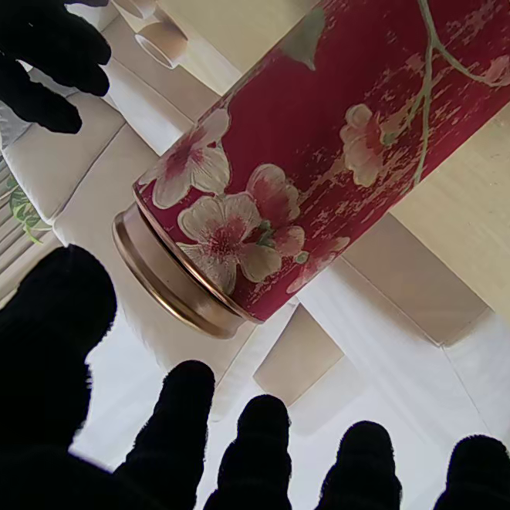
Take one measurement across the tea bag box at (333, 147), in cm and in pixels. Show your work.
Actual size: about 9.2 cm
Edge pixels: (256, 62), (389, 208)
Size in pixels = sqrt((389 - 256)^2 + (208 - 62)^2) = 197 px
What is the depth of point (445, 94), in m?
0.18
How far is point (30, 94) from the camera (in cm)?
23.3
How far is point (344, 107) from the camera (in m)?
0.18
